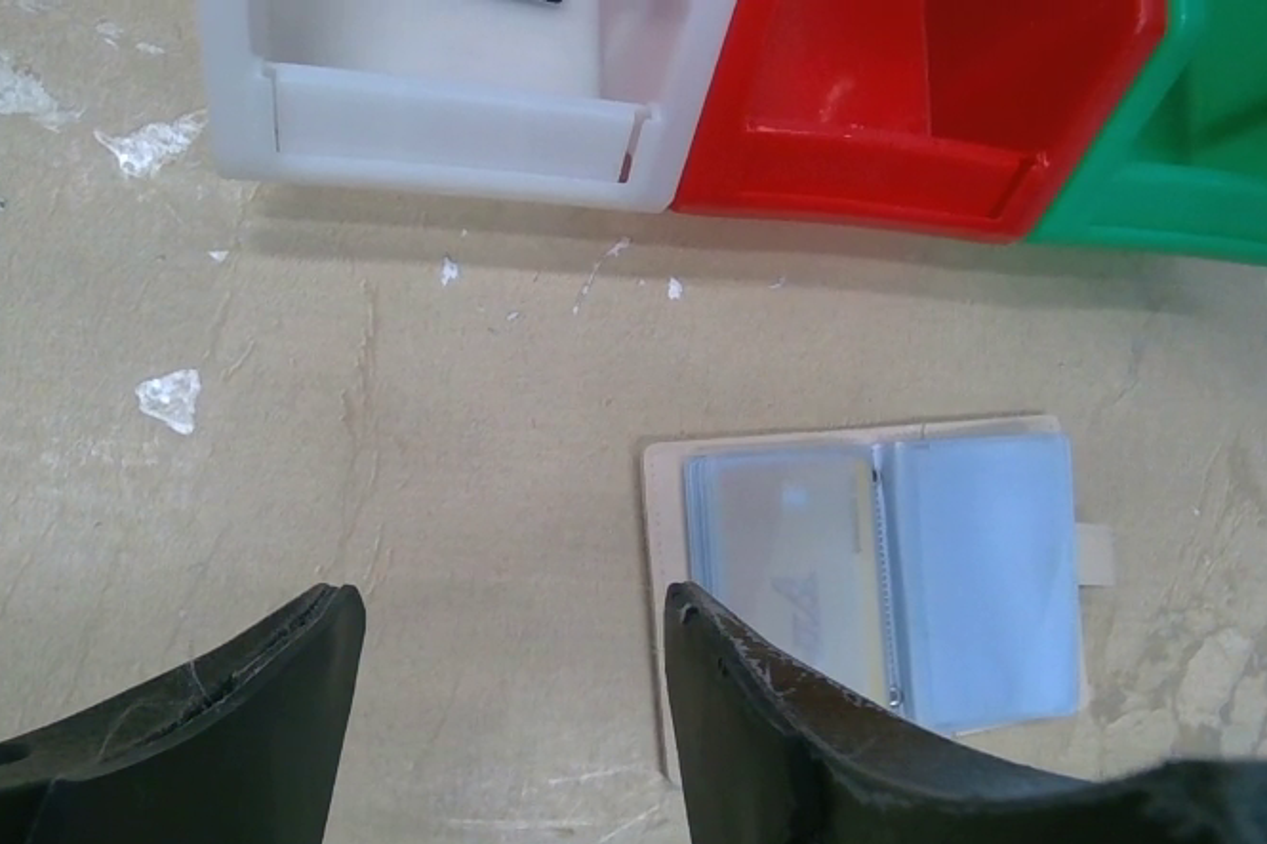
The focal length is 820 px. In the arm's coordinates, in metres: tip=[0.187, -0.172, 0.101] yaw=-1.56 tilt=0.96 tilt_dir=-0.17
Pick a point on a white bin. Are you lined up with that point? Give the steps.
White bin: pixel (456, 143)
Spot straight below the gripper: (442, 585)
Offset right in the image: about -0.004 m
Offset up in the image: about 0.111 m
Image right, in the arm's axes = (cos(yaw), sin(yaw)) = (cos(-1.56), sin(-1.56)) = (0.011, -1.000)
Image up, in the arm's axes = (-sin(yaw), cos(yaw)) = (1.000, 0.011)
Move = offset right * image right + offset up * image up = -0.004 * (0.011, -1.000) + 0.111 * (1.000, 0.011) = (0.111, 0.005) m
Goal = tip + move = (0.187, -0.172) + (0.111, 0.005) = (0.298, -0.167) m
Length of the move = sqrt(0.111^2 + 0.005^2) = 0.111 m
Lined up (within 0.02 m)? 0.111 >= 0.02, so no
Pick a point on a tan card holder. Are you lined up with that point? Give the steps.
Tan card holder: pixel (875, 572)
Spot straight below the gripper: (442, 585)
Offset right in the image: about 0.136 m
Offset up in the image: about 0.003 m
Image right, in the arm's axes = (cos(yaw), sin(yaw)) = (cos(-1.56), sin(-1.56)) = (0.011, -1.000)
Image up, in the arm's axes = (-sin(yaw), cos(yaw)) = (1.000, 0.011)
Move = offset right * image right + offset up * image up = 0.136 * (0.011, -1.000) + 0.003 * (1.000, 0.011) = (0.004, -0.136) m
Goal = tip + move = (0.187, -0.172) + (0.004, -0.136) = (0.191, -0.308) m
Length of the move = sqrt(0.004^2 + (-0.136)^2) = 0.136 m
Lined up (within 0.02 m)? 0.136 >= 0.02, so no
